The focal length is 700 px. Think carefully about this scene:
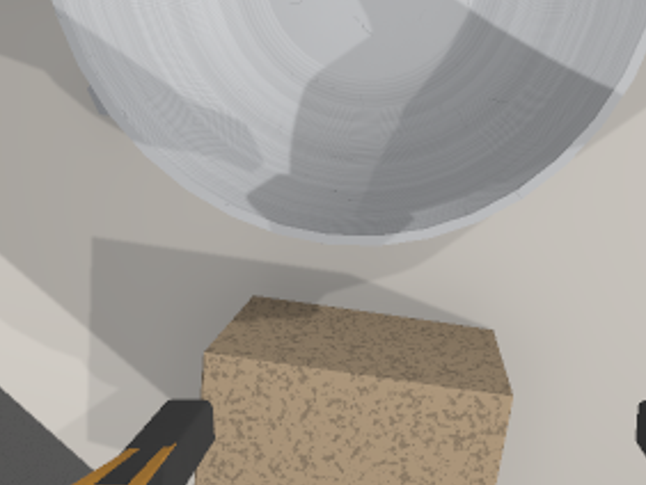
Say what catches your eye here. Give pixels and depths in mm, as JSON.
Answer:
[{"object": "box", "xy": [349, 408], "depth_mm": 207}, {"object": "bowl", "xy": [358, 17], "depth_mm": 244}]

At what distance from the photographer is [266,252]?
26.9 centimetres

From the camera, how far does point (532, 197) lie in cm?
25.1

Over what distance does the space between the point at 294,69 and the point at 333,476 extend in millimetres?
138

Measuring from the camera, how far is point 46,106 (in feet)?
0.884

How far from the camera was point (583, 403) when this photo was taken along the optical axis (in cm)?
26.3

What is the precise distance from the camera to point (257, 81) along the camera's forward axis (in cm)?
24.6

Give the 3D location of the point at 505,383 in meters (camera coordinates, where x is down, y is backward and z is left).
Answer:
(0.044, -0.210, -0.057)

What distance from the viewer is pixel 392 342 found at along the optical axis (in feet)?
0.776

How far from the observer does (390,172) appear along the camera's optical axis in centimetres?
23.2

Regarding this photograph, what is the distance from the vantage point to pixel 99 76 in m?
0.211

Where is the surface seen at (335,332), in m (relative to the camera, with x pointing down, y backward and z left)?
(0.031, -0.240, -0.004)
